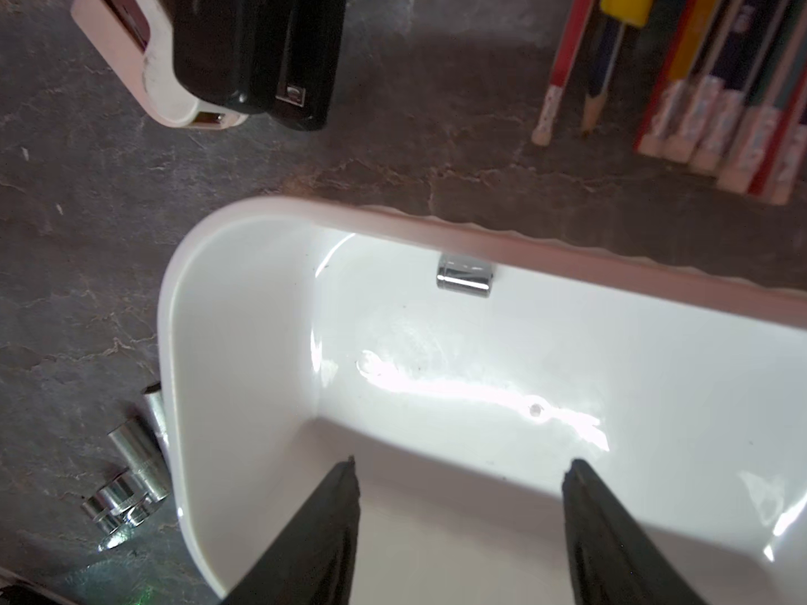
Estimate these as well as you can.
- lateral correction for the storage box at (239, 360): Left 9.0 centimetres.
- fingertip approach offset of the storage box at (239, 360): 6.0 centimetres.
